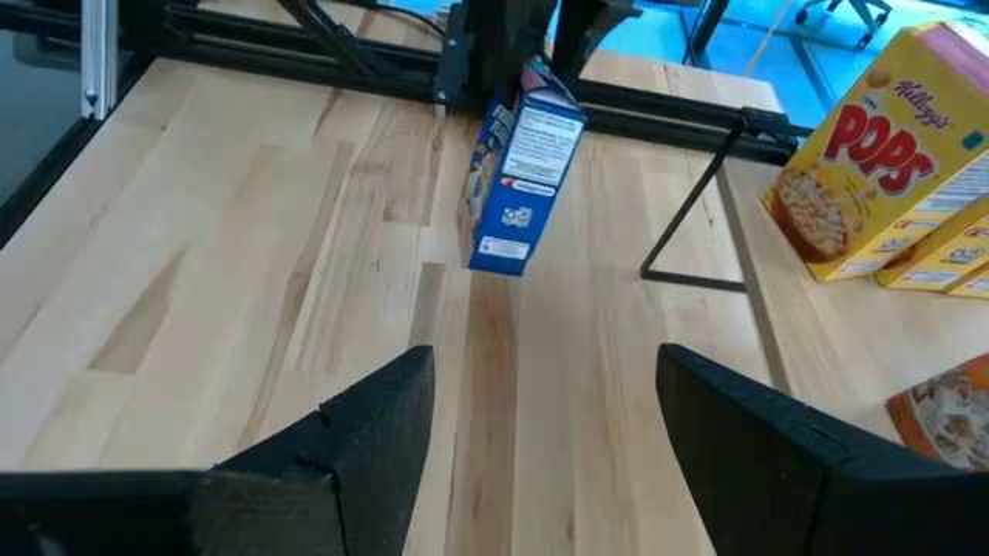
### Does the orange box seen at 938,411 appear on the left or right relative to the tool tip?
right

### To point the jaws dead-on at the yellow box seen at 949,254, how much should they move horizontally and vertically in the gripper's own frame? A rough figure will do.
right by 0.24 metres, down by 0.03 metres

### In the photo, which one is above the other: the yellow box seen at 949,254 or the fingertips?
the yellow box seen at 949,254

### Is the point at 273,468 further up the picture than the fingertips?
no

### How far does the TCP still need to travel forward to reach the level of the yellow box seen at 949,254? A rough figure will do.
0.17 metres

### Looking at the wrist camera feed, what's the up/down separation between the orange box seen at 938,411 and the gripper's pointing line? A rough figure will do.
down by 0.09 metres

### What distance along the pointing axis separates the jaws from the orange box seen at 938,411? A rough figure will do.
0.10 metres

